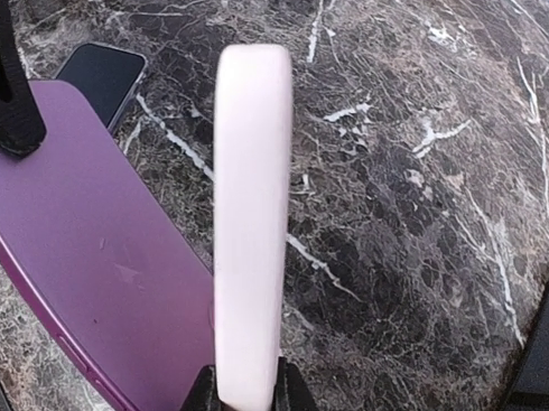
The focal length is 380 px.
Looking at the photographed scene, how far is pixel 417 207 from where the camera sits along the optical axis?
261 mm

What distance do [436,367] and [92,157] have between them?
23.8 centimetres

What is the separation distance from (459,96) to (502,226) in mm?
116

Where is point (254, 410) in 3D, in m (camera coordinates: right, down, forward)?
(-0.003, 0.043, 0.073)

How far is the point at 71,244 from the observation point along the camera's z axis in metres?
0.094

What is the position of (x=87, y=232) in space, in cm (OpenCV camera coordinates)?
(-5.4, 0.8, 10.2)

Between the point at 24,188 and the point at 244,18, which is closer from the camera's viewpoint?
the point at 24,188

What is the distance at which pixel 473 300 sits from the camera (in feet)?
0.799

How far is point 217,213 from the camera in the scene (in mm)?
60

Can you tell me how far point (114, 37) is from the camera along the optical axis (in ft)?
0.948

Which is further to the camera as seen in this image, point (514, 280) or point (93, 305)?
point (514, 280)

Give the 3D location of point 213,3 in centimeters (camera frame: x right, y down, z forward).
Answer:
(-5.3, -18.0, 30.8)

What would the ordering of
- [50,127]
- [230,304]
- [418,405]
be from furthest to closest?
[418,405], [50,127], [230,304]

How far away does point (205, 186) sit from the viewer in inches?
9.99

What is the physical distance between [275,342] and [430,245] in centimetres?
21.5

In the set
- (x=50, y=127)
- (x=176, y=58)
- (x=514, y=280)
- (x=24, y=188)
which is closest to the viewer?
(x=24, y=188)

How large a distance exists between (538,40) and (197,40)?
14.65 inches

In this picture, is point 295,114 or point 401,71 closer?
point 295,114

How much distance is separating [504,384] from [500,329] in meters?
0.042

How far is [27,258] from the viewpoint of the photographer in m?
0.080

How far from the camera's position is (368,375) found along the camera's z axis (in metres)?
0.224

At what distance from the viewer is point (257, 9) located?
30.9 centimetres

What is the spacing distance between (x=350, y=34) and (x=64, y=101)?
260mm
